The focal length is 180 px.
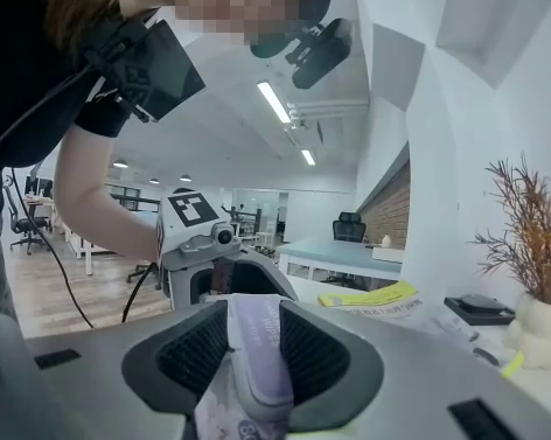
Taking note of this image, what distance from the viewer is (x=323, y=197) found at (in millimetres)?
4812

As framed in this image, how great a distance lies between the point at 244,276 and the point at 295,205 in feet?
15.663

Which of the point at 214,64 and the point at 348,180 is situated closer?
the point at 214,64

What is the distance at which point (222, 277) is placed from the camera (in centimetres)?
18.2

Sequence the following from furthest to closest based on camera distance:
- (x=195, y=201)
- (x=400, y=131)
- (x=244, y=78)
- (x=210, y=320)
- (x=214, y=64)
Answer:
1. (x=244, y=78)
2. (x=214, y=64)
3. (x=400, y=131)
4. (x=195, y=201)
5. (x=210, y=320)

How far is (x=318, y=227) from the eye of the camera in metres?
4.719

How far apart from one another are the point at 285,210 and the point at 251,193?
109.5 cm

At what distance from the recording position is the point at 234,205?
4.976 metres

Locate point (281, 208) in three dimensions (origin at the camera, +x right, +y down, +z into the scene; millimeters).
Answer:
(186, -333, 5002)

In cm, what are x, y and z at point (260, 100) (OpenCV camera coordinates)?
(-24.2, -237.2, 309.7)

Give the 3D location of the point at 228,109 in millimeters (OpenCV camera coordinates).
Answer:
(-981, -2429, 3356)

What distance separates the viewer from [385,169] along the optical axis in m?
1.493

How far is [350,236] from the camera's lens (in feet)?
9.393

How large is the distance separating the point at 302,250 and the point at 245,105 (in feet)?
11.415

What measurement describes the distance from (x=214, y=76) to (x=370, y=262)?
11.546ft

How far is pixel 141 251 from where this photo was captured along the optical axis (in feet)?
0.760

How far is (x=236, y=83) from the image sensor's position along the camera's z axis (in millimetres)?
2647

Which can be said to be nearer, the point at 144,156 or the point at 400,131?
the point at 400,131

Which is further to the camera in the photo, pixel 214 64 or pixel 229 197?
pixel 229 197

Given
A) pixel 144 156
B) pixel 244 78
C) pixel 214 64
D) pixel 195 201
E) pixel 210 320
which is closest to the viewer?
pixel 210 320

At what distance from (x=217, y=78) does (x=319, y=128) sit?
2320mm

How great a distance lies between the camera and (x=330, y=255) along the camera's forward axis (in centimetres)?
100.3

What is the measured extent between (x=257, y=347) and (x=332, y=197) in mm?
4993
